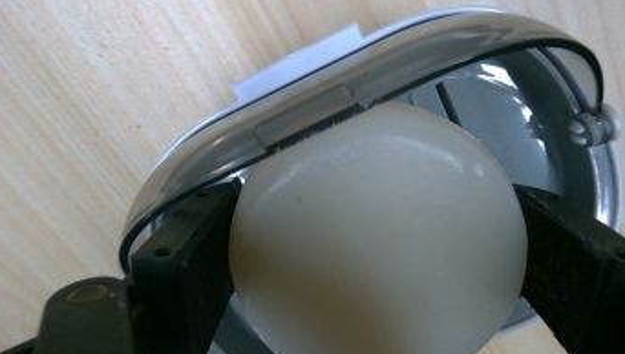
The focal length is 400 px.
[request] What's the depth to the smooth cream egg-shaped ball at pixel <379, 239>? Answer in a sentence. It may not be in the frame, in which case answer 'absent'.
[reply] As far as I can tell, the smooth cream egg-shaped ball at pixel <379, 239> is 7.7 cm from the camera.
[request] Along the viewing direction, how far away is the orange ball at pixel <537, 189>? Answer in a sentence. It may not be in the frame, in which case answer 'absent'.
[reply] absent
